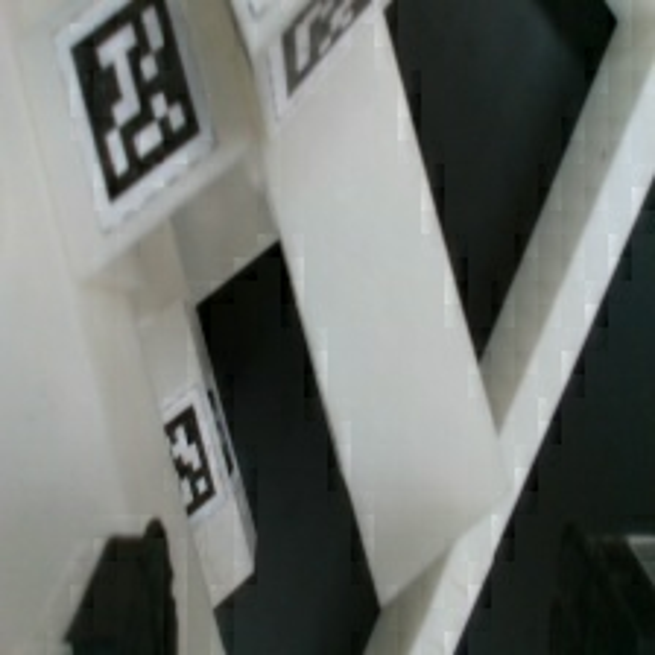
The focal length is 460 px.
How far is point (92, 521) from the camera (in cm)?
10.2
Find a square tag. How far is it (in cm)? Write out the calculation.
Location: (138, 103)
Endpoints: (81, 122), (200, 92)
Size in pixels = sqrt((200 - 81)^2 + (122 - 92)^2) = 123 px
True size ≈ 2.4 cm
Depth = focal length * true size / size in pixels = 460 * 2.4 / 123 = 9.0 cm
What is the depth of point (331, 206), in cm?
9.6
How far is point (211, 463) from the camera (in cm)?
16.3
